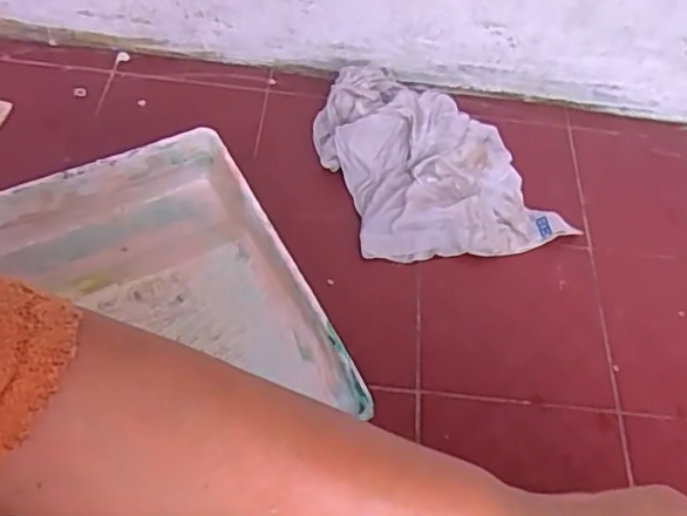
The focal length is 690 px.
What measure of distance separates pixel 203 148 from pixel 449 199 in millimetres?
278

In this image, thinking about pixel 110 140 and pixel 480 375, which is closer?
pixel 480 375

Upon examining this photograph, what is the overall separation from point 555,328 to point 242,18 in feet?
1.69

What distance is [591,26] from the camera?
2.745 feet

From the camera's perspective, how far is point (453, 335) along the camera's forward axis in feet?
2.34

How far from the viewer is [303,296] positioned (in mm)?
651

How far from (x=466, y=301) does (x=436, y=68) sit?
33.2 cm

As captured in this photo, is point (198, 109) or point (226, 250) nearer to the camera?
point (226, 250)

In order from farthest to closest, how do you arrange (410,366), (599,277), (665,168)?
(665,168), (599,277), (410,366)

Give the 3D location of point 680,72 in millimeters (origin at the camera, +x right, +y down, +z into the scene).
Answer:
(434, -239, 887)

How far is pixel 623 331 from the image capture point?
2.402 feet

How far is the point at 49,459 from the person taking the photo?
250 mm

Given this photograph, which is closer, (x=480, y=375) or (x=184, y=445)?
(x=184, y=445)

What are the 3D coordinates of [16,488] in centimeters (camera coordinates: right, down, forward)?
(-12.1, 8.5, 25.5)

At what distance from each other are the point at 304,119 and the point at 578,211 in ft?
1.13

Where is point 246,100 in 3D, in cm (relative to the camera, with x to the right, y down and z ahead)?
(-12.0, -19.6, 85.5)

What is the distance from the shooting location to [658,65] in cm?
87.9

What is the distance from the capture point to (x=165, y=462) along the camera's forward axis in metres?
0.25

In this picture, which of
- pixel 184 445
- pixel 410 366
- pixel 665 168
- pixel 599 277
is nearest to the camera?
pixel 184 445

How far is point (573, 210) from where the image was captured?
0.81 metres

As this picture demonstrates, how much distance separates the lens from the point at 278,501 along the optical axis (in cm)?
26.1

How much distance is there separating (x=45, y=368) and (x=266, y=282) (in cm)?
42.8

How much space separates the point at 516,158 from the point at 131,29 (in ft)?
1.63
